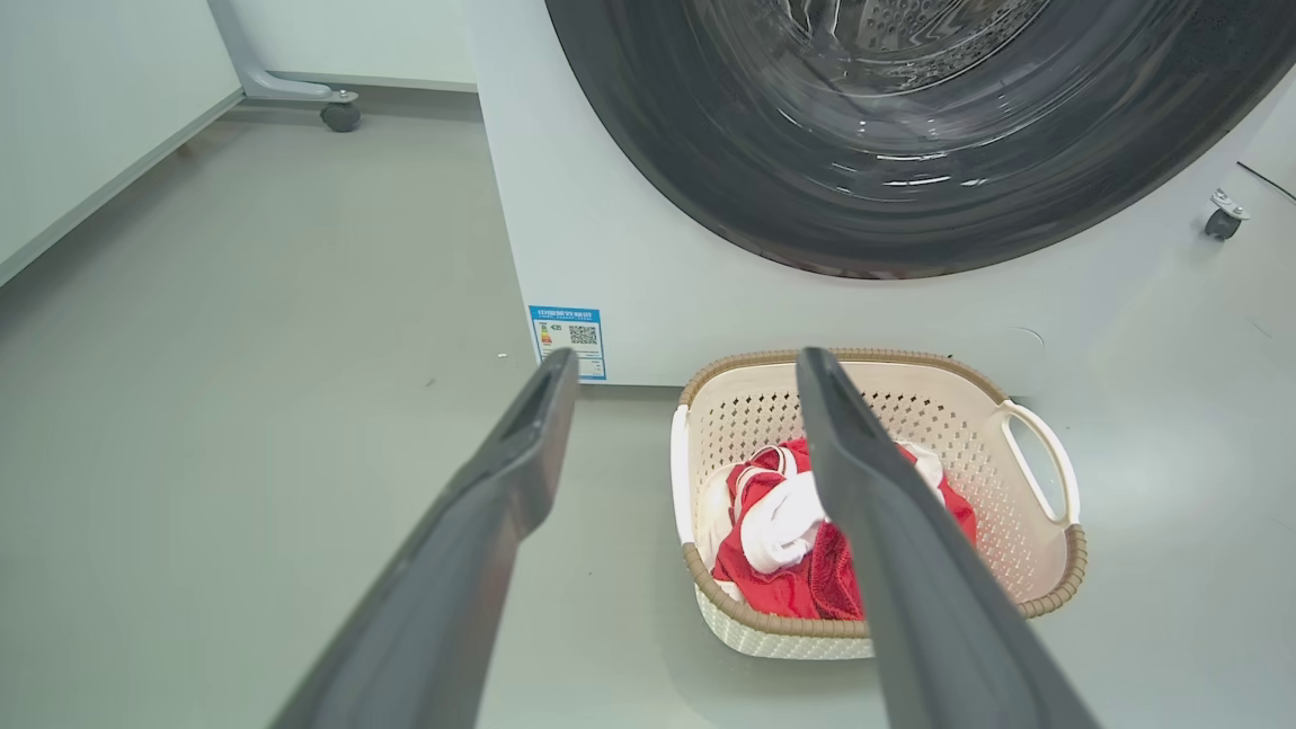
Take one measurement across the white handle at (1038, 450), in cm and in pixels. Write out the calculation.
Physical size ~ 10.8 cm
Edge pixels: (1011, 400), (1077, 523)
Size in the image = sqrt((1077 - 1011)**2 + (523 - 400)**2) = 140 px
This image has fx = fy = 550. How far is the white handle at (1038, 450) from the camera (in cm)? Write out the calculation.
Depth = focal length * physical size / size in the image = 550 * 10.8 / 140 = 42.4 cm
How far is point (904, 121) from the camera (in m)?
0.42
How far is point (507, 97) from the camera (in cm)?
41.3
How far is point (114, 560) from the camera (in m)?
0.49
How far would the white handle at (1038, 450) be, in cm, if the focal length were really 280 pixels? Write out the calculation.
Depth = focal length * physical size / size in the image = 280 * 10.8 / 140 = 21.6 cm
